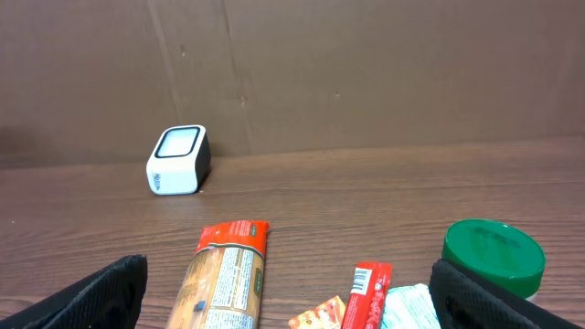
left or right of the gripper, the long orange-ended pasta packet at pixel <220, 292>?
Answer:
Left, that's it.
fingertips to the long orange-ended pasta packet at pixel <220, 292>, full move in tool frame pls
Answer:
In the end effector's own frame, reaching the long orange-ended pasta packet at pixel <220, 292> takes a move of 6.5 centimetres to the left, 15.3 centimetres down and 12.8 centimetres forward.
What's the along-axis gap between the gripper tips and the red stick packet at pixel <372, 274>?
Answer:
13.6 centimetres along the approach axis.
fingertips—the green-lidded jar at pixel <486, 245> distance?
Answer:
The green-lidded jar at pixel <486, 245> is 20.6 centimetres away.
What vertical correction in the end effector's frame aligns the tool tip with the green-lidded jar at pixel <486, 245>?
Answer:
The up/down move of the end effector in its own frame that lines it up with the green-lidded jar at pixel <486, 245> is 8.2 centimetres down.
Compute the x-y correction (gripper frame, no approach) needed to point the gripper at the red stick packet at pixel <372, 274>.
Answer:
The in-plane displacement from the gripper axis to the red stick packet at pixel <372, 274> amounts to 7.6 centimetres to the right and 13.7 centimetres down.
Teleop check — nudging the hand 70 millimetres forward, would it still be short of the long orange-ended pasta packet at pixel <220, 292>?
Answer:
Yep
